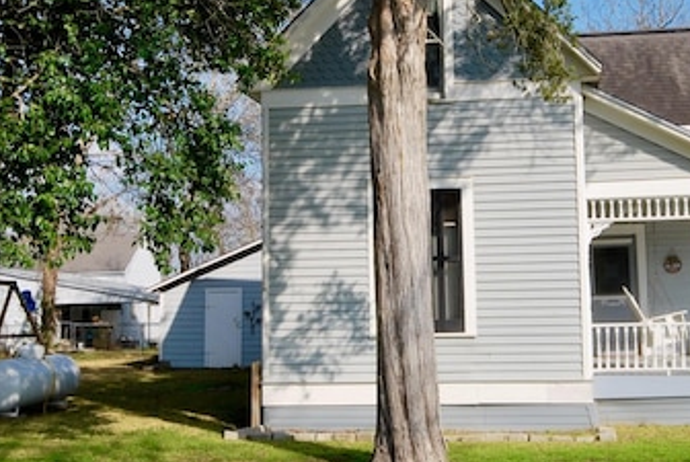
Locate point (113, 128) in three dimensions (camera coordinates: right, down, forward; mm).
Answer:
(-2335, -1050, 9664)

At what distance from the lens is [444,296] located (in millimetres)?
12325

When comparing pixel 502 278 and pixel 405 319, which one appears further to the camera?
pixel 502 278

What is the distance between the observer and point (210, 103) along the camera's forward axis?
34.6ft

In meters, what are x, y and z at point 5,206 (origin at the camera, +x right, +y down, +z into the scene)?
(-3.23, -0.24, 9.21)

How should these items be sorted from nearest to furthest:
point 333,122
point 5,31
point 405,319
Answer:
point 405,319 → point 5,31 → point 333,122

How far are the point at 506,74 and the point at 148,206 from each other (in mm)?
5107

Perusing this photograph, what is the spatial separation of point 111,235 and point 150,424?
41.2 metres

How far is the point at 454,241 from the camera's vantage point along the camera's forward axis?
12.4 m

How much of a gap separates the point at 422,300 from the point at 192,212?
2960mm

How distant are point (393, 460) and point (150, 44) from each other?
500cm

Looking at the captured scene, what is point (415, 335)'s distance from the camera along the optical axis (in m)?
8.92

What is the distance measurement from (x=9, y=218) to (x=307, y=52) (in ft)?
16.2

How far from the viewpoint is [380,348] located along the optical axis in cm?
902

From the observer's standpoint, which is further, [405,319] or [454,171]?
[454,171]

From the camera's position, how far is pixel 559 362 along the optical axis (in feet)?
39.1

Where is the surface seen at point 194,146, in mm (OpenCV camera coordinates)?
(-1696, -959, 10698)

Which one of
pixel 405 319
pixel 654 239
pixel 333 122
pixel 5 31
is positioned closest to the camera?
pixel 405 319

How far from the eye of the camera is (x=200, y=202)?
10593mm

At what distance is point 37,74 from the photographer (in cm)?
939

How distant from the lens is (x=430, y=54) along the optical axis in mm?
12643

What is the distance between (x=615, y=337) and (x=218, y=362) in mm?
15387

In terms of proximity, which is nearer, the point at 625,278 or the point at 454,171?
the point at 454,171
